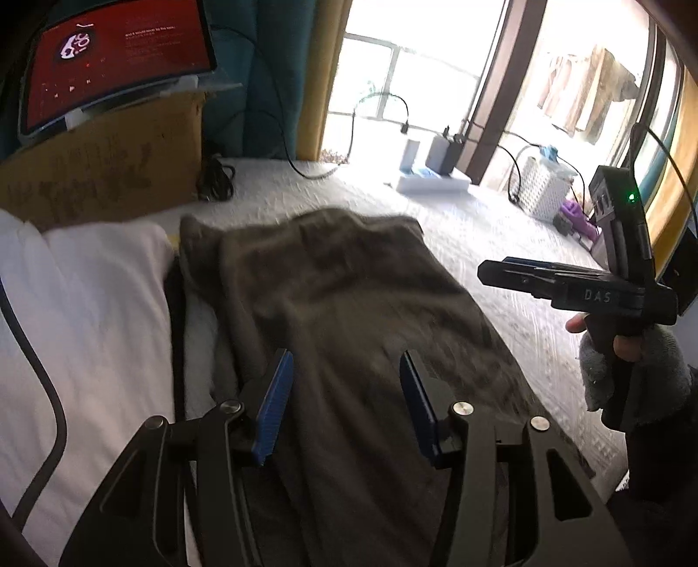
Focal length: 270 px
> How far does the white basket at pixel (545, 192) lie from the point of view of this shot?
16.4 inches
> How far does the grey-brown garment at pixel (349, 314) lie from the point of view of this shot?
6.9 inches
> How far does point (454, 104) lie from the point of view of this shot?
66.6 inches
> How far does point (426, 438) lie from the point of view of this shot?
2.8 inches
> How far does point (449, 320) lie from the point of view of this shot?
7.4 inches
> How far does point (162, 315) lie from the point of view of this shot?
5.9 inches
